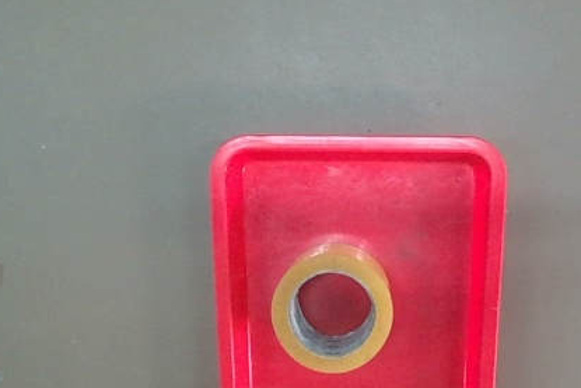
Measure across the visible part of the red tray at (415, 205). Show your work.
Actual size ≈ 26.3 cm
Edge pixels: (218, 304), (498, 306)
Size in pixels = √((498 − 218)² + (306 − 304)²) = 280 px
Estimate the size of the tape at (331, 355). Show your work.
Actual size ≈ 11.5 cm
Edge pixels: (305, 253), (361, 365)
Size in pixels = √((361 − 305)² + (365 − 253)²) = 125 px
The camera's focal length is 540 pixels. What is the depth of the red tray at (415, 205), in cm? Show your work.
Depth = focal length × actual size / size in pixels = 540 × 26.3 / 280 = 50.7 cm
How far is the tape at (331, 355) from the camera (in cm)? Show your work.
Depth = focal length × actual size / size in pixels = 540 × 11.5 / 125 = 49.7 cm
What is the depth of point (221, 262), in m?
0.50
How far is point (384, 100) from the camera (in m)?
0.50
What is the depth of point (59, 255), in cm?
53.3
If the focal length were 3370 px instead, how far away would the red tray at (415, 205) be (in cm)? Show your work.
Depth = focal length × actual size / size in pixels = 3370 × 26.3 / 280 = 316.5 cm
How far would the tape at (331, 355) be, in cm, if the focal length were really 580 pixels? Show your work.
Depth = focal length × actual size / size in pixels = 580 × 11.5 / 125 = 53.4 cm
